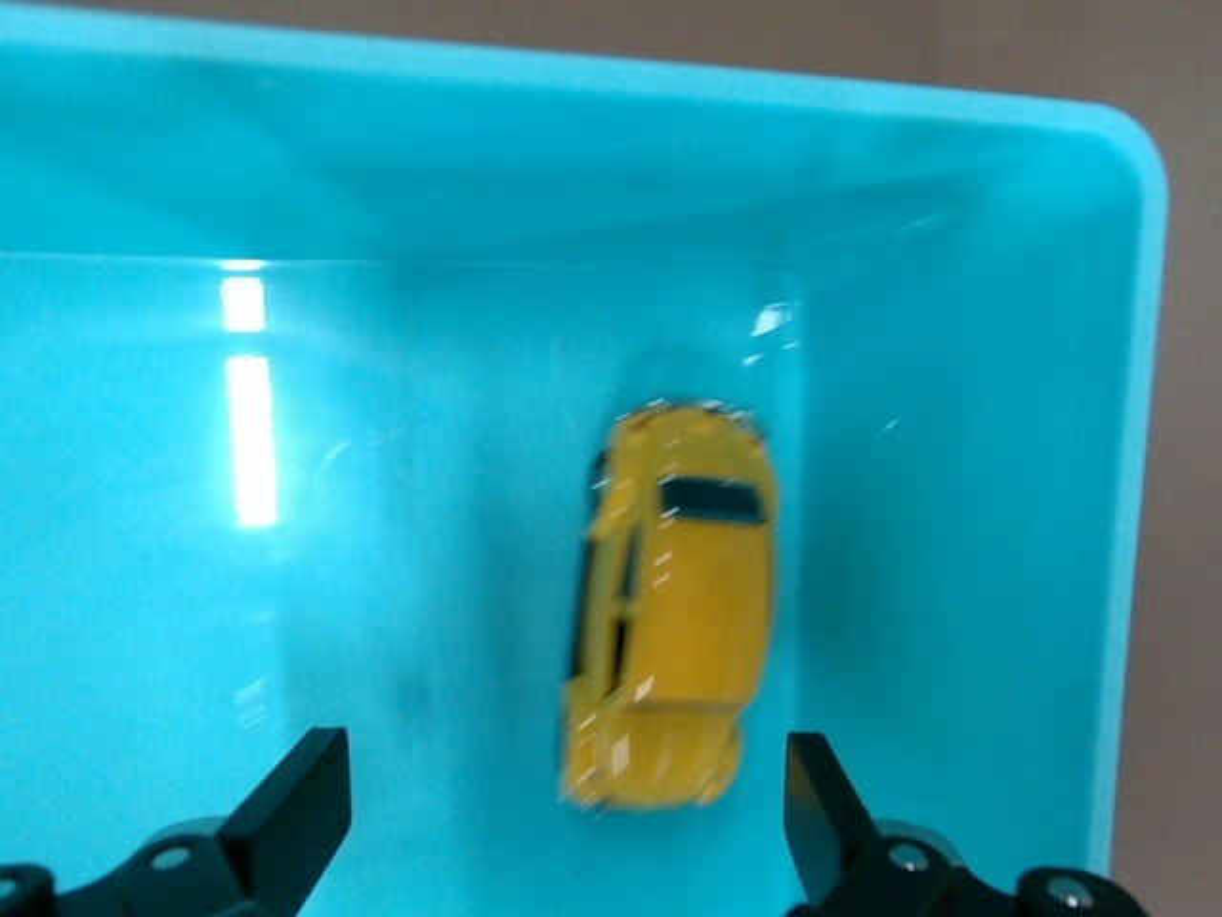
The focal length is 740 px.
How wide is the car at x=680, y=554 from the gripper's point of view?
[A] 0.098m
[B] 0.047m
[B]
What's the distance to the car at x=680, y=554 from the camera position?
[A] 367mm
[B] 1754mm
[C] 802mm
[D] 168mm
[D]
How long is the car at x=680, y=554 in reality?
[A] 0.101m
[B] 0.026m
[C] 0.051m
[A]
